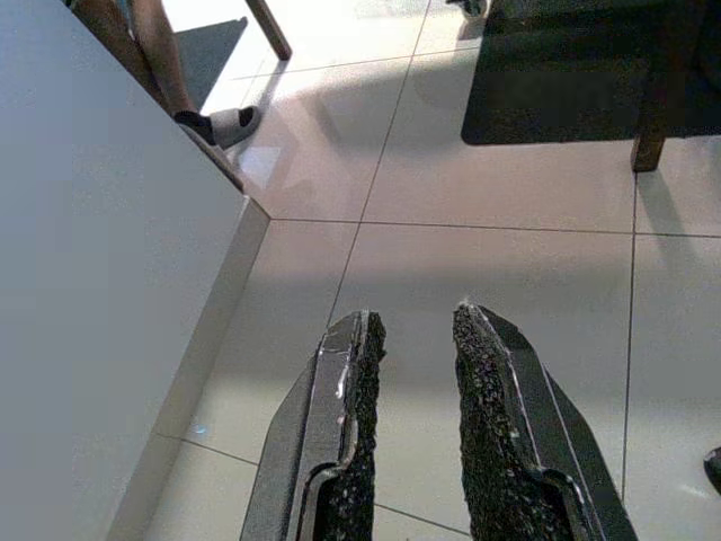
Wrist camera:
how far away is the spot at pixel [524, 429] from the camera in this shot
roughly 6.9cm

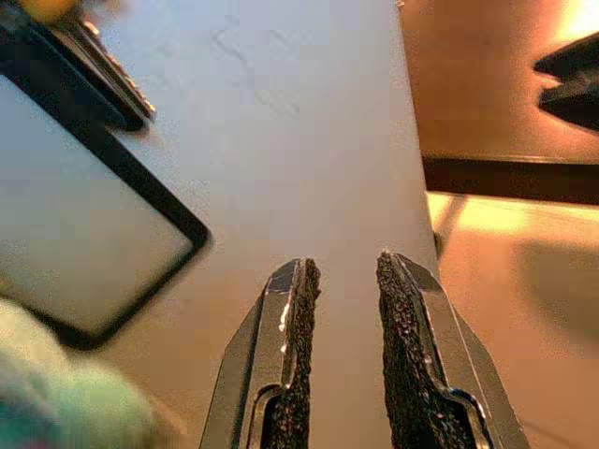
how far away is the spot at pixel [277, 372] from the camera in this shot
roughly 7.0cm

